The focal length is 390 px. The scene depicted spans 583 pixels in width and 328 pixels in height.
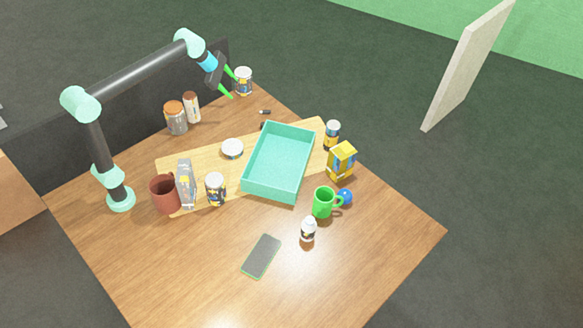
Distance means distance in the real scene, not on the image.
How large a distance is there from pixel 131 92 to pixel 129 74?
509 millimetres

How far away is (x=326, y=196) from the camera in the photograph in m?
1.361

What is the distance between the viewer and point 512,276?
2236 mm

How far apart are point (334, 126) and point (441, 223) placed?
52.78 inches

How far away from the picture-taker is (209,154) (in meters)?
1.509

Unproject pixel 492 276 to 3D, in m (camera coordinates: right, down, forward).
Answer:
(1.137, 0.634, 2.230)

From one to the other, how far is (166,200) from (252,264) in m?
0.345

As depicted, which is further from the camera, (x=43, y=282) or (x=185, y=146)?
(x=43, y=282)

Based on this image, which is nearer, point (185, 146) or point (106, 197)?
point (106, 197)

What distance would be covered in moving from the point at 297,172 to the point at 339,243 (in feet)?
1.039

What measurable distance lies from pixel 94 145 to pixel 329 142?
80.1 cm

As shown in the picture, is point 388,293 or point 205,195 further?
point 205,195

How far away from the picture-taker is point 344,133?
285.4cm

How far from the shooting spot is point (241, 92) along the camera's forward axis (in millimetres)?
1698

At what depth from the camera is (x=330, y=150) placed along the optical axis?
54.40 inches

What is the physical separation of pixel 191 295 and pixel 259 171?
50.0 centimetres

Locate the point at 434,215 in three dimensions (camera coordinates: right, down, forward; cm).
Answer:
(89.5, 31.9, 246.3)

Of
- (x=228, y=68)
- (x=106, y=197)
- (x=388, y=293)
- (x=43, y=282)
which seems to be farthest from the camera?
(x=43, y=282)

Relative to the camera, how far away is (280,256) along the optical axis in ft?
4.150

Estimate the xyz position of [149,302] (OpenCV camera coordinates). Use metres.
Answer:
(-0.416, 0.406, 1.154)

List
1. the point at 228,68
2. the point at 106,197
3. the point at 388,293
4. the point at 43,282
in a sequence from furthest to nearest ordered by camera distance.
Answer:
the point at 43,282 > the point at 228,68 > the point at 106,197 > the point at 388,293

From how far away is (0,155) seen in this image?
1.956 meters

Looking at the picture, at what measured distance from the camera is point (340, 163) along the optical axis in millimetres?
1365
